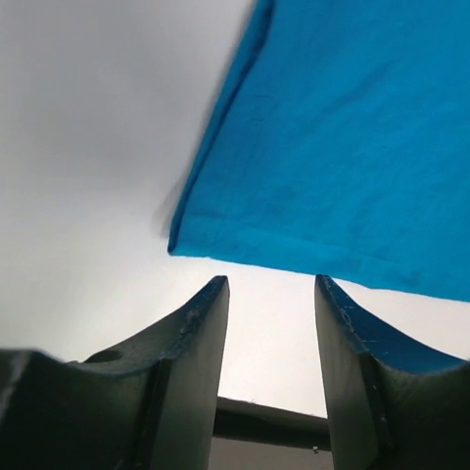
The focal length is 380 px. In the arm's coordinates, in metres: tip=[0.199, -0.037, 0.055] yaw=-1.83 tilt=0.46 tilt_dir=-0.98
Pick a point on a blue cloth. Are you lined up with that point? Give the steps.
Blue cloth: pixel (394, 142)
Where the gripper would land: (239, 226)
Offset right in the image ≈ 0.081 m
Offset up in the image ≈ 0.034 m
Image right, in the arm's axes = (cos(yaw), sin(yaw)) = (cos(-1.83), sin(-1.83)) = (-0.256, -0.967)
Image up, in the arm's axes = (-sin(yaw), cos(yaw)) = (0.967, -0.256)
Move = offset right × image right + offset up × image up = 0.081 × (-0.256, -0.967) + 0.034 × (0.967, -0.256) = (0.012, -0.087) m
Goal = tip + move = (0.199, -0.037) + (0.012, -0.087) = (0.211, -0.124) m
Distance to move = √(0.012² + (-0.087)²) = 0.088 m
Lined up (within 0.02 m)? 0.088 ≥ 0.02, so no
